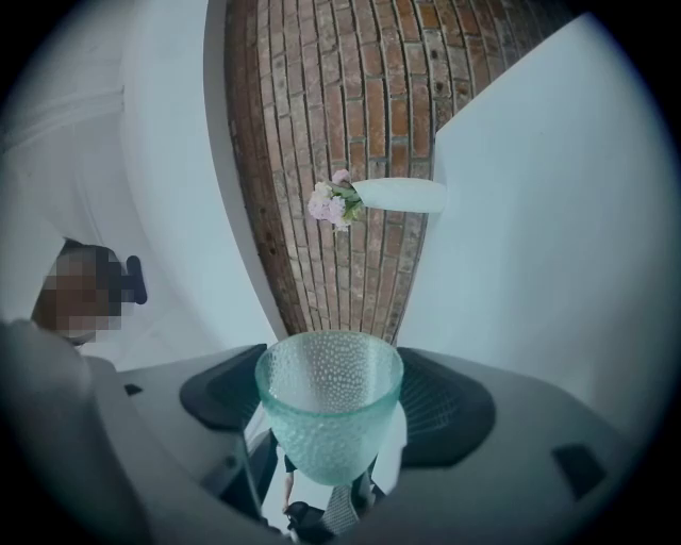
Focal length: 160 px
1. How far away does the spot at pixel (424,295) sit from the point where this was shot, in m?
Around 0.406 m.
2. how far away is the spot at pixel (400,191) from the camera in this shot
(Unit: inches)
Around 11.6 in.
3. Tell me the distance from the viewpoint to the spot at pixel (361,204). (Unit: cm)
Around 34.3 cm.
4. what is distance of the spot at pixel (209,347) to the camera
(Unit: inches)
Around 78.9 in.
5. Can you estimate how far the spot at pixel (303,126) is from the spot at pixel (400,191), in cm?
Around 38.4 cm.
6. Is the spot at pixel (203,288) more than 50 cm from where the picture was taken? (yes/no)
Yes.
